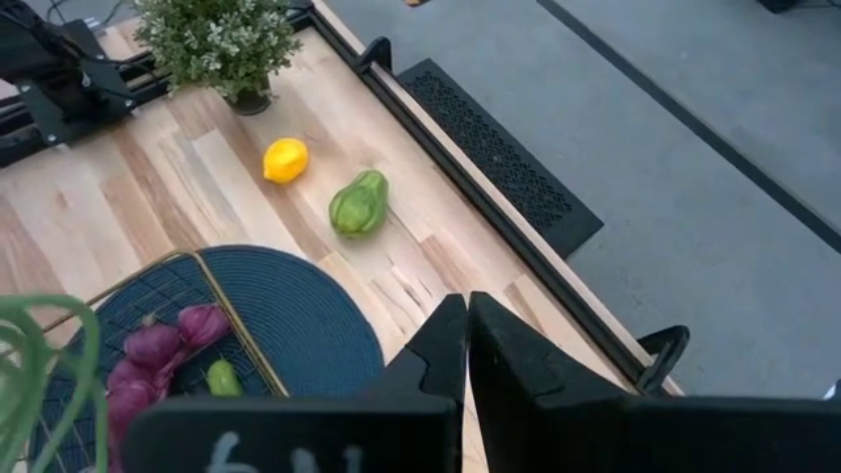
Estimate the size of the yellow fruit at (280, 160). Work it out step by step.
True span ~ 6.2 cm
Edges: (262, 160), (309, 160)
Span in the image = 309 - 262 = 47 px
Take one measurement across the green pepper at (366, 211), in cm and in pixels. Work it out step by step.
True span ~ 6.6 cm
Edges: (345, 187), (379, 226)
Span in the image = sqrt((379 - 345)**2 + (226 - 187)**2) = 52 px
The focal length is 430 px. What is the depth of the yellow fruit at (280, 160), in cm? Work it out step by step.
Distance = focal length * true span / span in the image = 430 * 6.2 / 47 = 56.7 cm
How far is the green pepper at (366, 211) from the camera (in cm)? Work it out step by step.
Distance = focal length * true span / span in the image = 430 * 6.6 / 52 = 54.6 cm
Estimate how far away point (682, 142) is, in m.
1.75
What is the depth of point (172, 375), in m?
0.46
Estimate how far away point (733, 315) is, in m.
1.45
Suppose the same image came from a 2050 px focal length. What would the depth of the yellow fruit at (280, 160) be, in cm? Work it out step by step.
Distance = focal length * true span / span in the image = 2050 * 6.2 / 47 = 270.4 cm
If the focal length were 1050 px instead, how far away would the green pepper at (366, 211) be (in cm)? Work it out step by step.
Distance = focal length * true span / span in the image = 1050 * 6.6 / 52 = 133.3 cm
